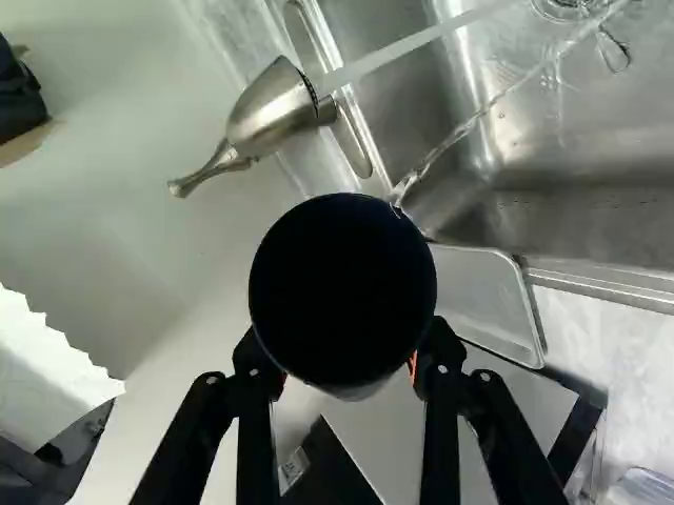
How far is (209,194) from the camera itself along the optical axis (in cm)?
42.5

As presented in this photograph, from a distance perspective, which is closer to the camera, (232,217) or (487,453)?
(487,453)

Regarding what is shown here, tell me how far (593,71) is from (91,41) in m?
0.660

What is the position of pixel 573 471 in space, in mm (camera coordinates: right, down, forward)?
(269, 250, 290)

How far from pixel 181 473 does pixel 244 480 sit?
23 millimetres

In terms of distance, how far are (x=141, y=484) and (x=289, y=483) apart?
1.658 ft

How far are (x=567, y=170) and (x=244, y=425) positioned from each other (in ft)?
1.619

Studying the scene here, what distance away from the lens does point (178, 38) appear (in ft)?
1.217

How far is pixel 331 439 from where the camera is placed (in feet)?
1.548

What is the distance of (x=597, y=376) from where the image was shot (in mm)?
344

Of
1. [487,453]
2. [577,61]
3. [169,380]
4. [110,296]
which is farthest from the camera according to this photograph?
[169,380]

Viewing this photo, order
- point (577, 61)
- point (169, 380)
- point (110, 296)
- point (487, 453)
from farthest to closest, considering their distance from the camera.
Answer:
point (169, 380) > point (110, 296) > point (577, 61) > point (487, 453)

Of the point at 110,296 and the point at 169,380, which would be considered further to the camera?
the point at 169,380

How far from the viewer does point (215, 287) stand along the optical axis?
453mm

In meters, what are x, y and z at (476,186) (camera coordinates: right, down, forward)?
(0.235, -0.139, 0.462)

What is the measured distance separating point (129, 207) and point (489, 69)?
1.928 feet

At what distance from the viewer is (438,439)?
0.311ft

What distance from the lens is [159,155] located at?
0.383 meters

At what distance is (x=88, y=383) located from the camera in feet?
0.767

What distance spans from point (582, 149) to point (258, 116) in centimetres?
43.8

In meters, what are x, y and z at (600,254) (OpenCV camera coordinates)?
(0.259, -0.009, 0.255)

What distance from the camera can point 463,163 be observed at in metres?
0.470
